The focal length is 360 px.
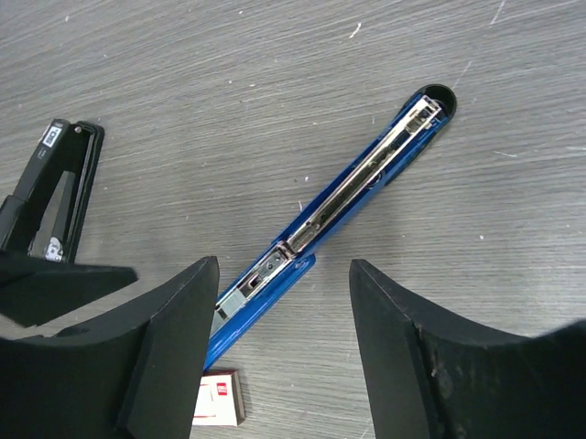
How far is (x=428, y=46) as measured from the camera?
0.785ft

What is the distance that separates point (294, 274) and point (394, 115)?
13.1 centimetres

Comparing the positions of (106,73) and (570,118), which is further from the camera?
(106,73)

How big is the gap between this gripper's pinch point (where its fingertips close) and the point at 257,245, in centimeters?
13.8

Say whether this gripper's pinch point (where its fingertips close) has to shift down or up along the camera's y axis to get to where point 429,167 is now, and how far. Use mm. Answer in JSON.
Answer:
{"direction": "up", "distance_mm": 55}

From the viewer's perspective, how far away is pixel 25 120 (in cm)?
40.2

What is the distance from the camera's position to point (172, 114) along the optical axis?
1.053 feet

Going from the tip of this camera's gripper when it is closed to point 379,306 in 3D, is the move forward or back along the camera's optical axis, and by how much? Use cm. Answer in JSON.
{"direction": "back", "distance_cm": 4.7}

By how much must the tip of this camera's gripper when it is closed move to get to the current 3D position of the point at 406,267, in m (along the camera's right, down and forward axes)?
(0.082, 0.012, 0.093)

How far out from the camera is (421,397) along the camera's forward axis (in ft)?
0.235

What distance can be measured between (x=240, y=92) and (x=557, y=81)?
0.217m

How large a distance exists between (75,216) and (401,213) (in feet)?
1.021

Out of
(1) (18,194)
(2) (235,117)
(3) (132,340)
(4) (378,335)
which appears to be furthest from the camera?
(1) (18,194)

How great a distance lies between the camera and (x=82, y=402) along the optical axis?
2.27 inches

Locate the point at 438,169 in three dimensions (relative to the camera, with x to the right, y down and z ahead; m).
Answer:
(0.099, -0.036, 0.236)

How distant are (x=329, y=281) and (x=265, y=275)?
4.7 centimetres

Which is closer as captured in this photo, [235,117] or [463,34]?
[463,34]

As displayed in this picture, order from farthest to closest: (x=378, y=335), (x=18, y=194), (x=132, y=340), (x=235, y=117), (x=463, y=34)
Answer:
(x=18, y=194) → (x=235, y=117) → (x=463, y=34) → (x=378, y=335) → (x=132, y=340)

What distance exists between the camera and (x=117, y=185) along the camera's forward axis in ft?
1.133

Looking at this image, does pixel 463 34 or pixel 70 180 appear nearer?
pixel 463 34

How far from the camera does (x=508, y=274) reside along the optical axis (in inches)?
8.62

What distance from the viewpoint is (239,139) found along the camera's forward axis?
294 millimetres

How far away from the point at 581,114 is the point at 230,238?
24.7cm

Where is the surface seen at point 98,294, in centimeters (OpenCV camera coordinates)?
(-13.3, 4.9, 25.0)

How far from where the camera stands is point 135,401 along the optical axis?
72 millimetres

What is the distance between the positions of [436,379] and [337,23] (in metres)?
0.266

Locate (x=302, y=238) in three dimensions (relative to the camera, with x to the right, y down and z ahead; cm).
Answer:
(1.0, 1.0, 24.7)
